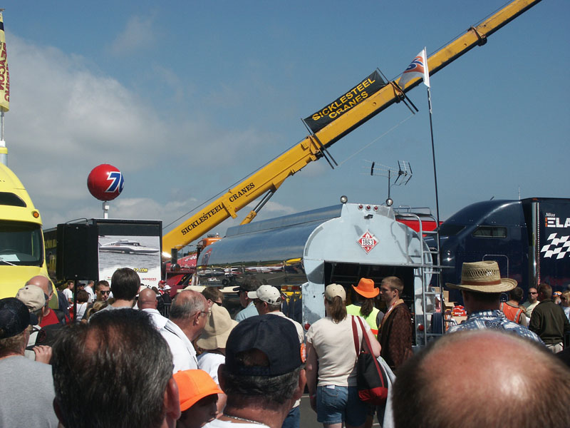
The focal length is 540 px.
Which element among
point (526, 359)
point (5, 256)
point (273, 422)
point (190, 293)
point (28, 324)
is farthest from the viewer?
point (5, 256)

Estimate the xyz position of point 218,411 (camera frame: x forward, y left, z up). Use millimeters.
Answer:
(3457, 423, -1255)

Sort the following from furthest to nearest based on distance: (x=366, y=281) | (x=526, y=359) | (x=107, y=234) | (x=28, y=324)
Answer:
(x=107, y=234) → (x=366, y=281) → (x=28, y=324) → (x=526, y=359)

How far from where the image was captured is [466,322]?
3689 millimetres

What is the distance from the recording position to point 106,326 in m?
1.84

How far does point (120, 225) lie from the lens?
17.1m

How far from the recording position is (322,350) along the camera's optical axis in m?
5.07

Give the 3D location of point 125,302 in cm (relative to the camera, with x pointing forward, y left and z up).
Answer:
(490, 143, -80)

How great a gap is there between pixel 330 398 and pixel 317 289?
13.0 ft

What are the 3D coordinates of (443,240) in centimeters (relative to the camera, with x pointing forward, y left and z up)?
(1462, -426, -70)

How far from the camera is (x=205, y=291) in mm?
5820

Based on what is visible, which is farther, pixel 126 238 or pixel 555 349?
pixel 126 238

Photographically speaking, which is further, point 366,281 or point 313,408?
point 366,281

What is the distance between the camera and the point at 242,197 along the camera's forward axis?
58.0 feet

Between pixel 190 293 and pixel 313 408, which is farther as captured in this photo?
pixel 313 408

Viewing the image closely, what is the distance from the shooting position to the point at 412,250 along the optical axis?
9703 mm

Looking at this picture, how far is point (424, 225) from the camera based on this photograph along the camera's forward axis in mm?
17297

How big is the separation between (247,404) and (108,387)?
68cm

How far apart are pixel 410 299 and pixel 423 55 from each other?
6.65m

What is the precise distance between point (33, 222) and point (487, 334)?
362 inches

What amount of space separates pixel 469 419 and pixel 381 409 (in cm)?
428

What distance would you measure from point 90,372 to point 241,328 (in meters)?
0.81

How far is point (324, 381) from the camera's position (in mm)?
5086
